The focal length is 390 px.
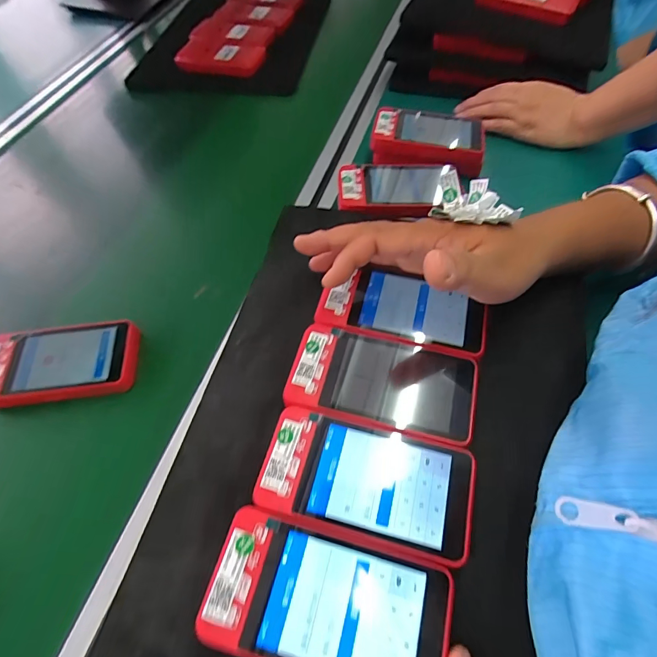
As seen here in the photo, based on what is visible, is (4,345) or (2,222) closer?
(4,345)

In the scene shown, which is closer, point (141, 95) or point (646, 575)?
point (646, 575)

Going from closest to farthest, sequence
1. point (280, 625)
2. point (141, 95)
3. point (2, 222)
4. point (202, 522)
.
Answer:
point (280, 625) < point (202, 522) < point (141, 95) < point (2, 222)

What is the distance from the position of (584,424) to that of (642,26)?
1.076 metres

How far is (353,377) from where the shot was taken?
0.267m

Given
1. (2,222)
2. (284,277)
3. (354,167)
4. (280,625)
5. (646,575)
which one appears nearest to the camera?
(646,575)

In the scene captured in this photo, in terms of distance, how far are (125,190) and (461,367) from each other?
83.56 inches

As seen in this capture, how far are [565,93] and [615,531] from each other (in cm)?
46.9

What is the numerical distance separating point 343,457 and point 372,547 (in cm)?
4.9

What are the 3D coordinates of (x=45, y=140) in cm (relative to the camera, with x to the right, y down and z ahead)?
(-119.8, -79.5, 167.5)

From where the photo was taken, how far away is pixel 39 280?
81.31 inches

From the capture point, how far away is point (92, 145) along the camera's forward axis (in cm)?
170.9

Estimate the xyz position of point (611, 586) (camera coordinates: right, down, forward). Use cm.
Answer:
(10.4, 9.5, 13.8)

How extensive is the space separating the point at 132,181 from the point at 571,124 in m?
1.963

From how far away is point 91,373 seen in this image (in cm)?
31.1

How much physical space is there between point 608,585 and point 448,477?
8.6 centimetres

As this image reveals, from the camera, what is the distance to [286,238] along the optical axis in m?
0.342

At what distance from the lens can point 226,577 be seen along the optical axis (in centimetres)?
19.3

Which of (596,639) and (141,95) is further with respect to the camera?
(141,95)

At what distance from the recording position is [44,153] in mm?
1716

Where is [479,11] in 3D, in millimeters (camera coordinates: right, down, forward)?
(191, -397, 493)

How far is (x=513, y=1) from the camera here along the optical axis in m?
0.496

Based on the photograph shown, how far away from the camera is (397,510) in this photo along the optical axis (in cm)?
20.9
